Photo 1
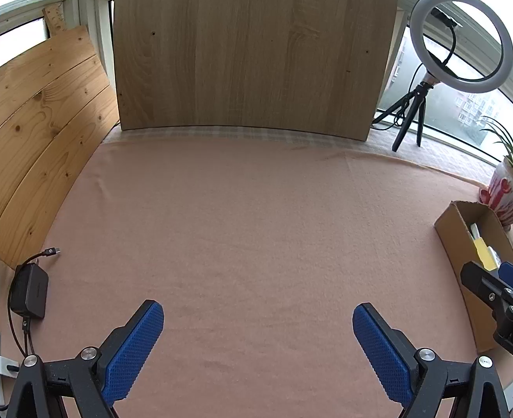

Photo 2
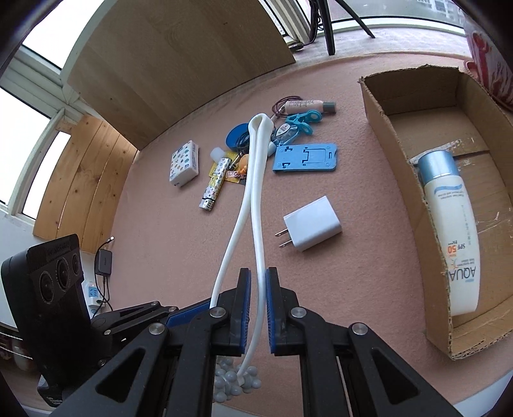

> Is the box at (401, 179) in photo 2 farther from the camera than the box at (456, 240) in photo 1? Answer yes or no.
No
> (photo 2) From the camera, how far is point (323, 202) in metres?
0.172 m
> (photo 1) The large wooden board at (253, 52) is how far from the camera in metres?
0.407 m
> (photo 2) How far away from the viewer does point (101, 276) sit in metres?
0.416 m
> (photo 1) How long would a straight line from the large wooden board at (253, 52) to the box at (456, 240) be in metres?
0.509 m
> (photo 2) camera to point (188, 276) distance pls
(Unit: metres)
0.257 m
